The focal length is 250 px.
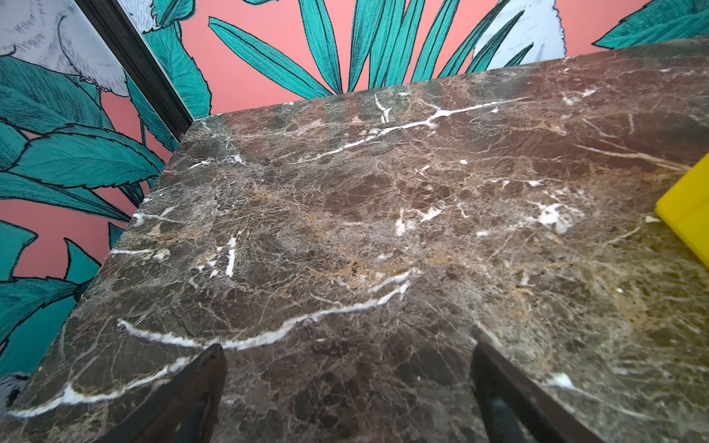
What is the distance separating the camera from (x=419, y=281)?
181mm

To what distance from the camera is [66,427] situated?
15.6 centimetres

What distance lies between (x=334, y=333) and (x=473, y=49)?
0.413 meters

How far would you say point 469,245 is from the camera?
19.2 cm

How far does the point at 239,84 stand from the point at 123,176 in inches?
7.95

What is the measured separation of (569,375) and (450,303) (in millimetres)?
67

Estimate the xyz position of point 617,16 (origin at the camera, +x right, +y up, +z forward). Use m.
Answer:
(0.373, 0.256, 0.344)

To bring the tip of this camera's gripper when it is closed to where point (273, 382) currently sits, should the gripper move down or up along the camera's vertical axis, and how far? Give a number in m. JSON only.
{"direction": "down", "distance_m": 0.047}

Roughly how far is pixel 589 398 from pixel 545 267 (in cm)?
7.1

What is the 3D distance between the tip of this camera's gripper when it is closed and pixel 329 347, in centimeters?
7.6

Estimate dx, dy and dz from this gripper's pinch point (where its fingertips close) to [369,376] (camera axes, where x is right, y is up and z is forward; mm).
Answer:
(13, -40, 56)

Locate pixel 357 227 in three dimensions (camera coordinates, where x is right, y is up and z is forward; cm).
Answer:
(0.7, -1.0, 21.9)

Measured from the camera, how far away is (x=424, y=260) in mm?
190

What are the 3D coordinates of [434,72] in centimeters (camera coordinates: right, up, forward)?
(13.5, 20.8, 39.0)

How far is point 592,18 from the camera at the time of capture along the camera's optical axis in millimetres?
345

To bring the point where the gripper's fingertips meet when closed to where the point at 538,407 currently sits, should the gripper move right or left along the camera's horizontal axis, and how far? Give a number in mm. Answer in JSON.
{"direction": "right", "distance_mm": 51}

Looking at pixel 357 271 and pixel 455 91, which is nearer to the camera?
pixel 357 271

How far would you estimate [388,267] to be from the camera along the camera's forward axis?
0.627 feet

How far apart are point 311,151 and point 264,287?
0.161 metres

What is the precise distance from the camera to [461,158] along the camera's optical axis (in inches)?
9.87

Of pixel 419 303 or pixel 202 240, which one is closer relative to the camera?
pixel 419 303

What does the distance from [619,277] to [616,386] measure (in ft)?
0.219

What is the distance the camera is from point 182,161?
0.321 metres

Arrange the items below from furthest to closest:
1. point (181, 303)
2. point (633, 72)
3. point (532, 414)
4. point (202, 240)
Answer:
point (633, 72) → point (202, 240) → point (181, 303) → point (532, 414)

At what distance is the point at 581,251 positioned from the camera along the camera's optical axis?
17.7 centimetres

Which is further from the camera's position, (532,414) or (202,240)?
(202,240)

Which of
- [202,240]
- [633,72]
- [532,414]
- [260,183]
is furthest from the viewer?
[633,72]
